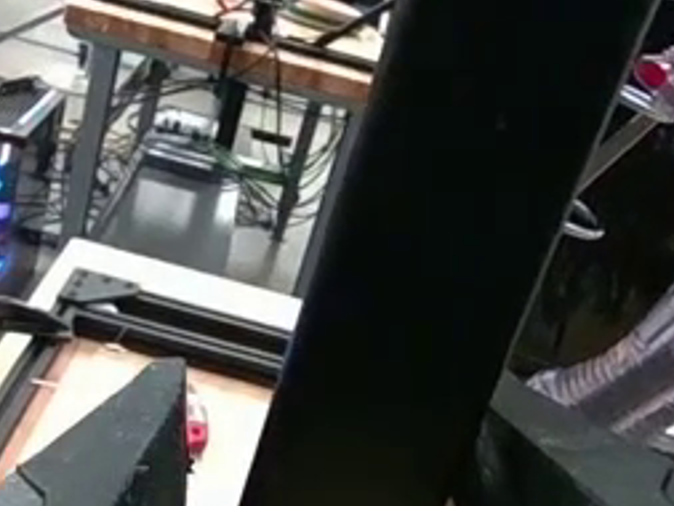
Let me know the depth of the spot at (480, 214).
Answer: 8.4 cm
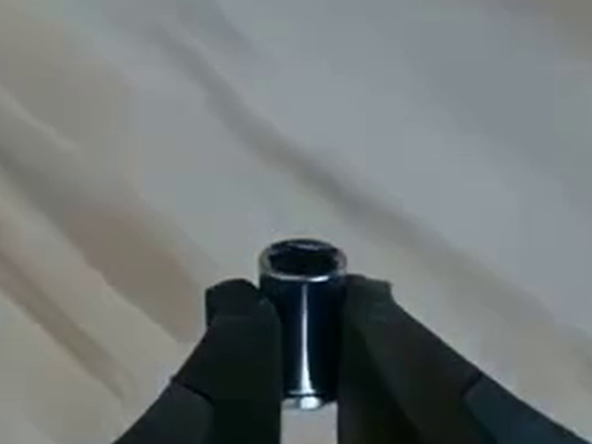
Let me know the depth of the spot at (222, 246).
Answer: 31.5 cm
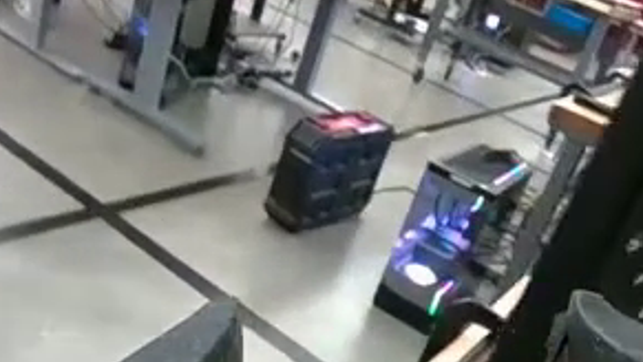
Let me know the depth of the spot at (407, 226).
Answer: 218.4 cm
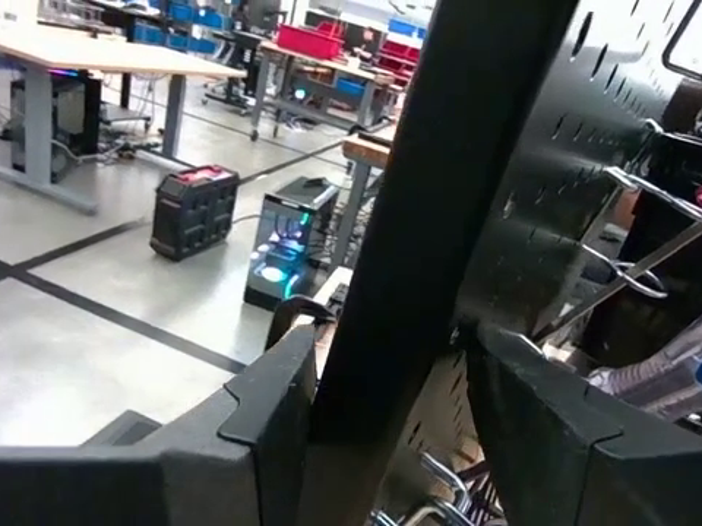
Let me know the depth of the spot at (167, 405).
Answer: 145.8 cm
